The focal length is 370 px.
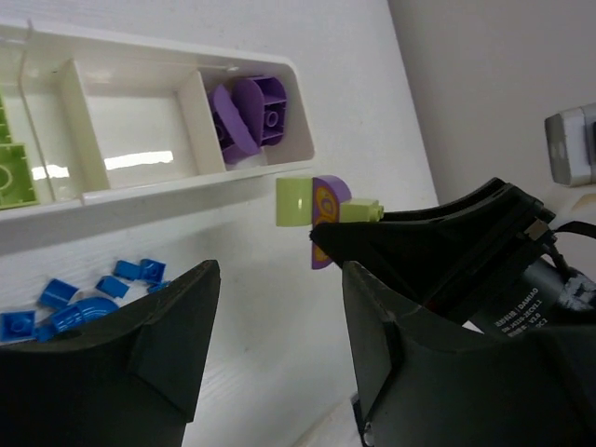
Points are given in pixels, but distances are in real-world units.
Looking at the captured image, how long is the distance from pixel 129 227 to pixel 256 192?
0.126m

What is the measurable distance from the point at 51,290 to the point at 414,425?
23.3 centimetres

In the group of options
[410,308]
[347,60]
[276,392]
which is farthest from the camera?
[347,60]

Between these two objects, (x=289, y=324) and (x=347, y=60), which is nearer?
(x=289, y=324)

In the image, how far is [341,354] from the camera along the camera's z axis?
0.408m

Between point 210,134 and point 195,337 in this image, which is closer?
point 195,337

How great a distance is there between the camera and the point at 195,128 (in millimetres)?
293

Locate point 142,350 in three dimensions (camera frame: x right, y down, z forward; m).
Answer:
(-0.033, 0.025, 0.075)

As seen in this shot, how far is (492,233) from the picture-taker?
184 millimetres

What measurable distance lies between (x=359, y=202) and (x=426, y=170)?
444 millimetres

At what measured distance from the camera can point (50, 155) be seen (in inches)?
9.12

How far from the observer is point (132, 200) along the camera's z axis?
0.268 metres

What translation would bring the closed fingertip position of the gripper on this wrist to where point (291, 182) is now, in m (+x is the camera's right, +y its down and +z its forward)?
(0.000, -0.046, 0.086)

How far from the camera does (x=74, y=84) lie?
21.8 cm

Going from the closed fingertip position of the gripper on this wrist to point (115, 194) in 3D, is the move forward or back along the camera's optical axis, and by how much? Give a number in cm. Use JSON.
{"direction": "forward", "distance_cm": 5.1}

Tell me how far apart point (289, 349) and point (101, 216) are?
20.7 cm

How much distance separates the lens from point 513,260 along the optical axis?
7.24 inches

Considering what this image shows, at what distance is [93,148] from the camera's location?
0.728ft

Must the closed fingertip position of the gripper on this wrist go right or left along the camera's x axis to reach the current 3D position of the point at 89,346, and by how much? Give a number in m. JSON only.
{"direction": "left", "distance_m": 0.030}

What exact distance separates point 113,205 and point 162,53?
110 mm

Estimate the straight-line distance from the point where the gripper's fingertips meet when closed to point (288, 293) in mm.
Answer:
221

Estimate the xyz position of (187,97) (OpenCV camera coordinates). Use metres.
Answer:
(-0.090, -0.105, 0.290)

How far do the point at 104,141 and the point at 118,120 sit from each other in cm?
2.0

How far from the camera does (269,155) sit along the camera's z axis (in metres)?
0.358

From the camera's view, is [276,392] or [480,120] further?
[480,120]

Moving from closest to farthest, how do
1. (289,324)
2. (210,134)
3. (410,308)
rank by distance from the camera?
(410,308)
(210,134)
(289,324)

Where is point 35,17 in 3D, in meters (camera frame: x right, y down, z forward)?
(-0.175, -0.140, 0.240)
